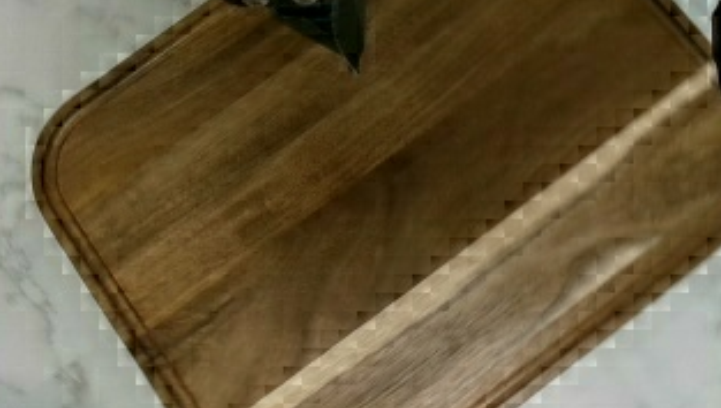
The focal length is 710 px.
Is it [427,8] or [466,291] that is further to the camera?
[427,8]

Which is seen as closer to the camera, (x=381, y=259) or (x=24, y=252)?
(x=381, y=259)

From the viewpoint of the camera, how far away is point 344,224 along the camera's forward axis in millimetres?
429

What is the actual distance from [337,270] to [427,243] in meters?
0.056

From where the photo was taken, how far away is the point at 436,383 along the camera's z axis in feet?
1.341

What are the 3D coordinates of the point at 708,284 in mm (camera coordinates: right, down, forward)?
(210, 49, 421)

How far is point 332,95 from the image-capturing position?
44.4 centimetres

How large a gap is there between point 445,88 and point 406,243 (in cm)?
9.9

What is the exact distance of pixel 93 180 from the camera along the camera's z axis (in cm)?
44.5

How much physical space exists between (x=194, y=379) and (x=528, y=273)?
205mm

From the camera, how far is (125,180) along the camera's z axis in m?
0.444

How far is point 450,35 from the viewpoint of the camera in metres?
0.445

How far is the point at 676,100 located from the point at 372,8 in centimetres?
19.7

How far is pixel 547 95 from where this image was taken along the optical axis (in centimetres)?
43.4

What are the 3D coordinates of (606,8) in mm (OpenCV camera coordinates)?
(155, -123, 442)

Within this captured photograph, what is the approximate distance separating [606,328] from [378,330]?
0.135 metres

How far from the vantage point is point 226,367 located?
16.46 inches

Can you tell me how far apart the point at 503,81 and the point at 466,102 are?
0.087ft

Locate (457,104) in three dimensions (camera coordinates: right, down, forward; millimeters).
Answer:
(60, -61, 437)

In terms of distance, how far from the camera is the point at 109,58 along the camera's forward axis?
1.545 ft

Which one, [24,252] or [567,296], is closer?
[567,296]
